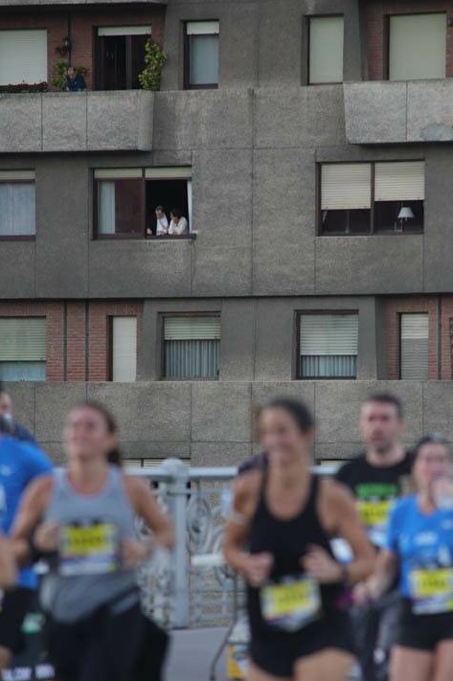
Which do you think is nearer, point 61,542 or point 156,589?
point 61,542

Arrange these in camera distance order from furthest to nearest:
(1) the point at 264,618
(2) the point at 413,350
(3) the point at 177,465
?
(2) the point at 413,350, (3) the point at 177,465, (1) the point at 264,618

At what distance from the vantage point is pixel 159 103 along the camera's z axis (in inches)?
2996

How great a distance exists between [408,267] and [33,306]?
8.97 meters

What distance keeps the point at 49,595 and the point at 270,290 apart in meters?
60.5

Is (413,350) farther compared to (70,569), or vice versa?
(413,350)

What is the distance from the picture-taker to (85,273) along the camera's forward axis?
7703cm

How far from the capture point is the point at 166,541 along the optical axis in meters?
15.4

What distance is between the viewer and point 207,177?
2981 inches

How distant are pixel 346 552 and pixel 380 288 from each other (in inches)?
2244

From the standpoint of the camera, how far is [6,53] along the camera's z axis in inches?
3064

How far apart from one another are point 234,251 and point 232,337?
6.18 feet

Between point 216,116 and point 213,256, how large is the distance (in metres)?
2.86

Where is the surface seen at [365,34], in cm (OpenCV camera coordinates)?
(281, -621, 7479)

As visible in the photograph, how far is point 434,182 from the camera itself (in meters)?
74.1

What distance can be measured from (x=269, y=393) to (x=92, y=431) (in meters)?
60.8

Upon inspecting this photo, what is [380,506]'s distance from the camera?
18.9 m

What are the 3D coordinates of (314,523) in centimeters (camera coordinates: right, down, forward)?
(34, 71, 1435)

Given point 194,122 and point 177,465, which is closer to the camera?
point 177,465

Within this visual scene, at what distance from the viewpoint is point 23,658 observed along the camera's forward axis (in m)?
21.6

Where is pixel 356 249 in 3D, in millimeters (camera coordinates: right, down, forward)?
(2628, -1836, 74444)

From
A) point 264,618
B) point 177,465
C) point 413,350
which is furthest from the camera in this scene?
point 413,350

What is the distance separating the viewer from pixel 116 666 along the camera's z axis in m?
14.6
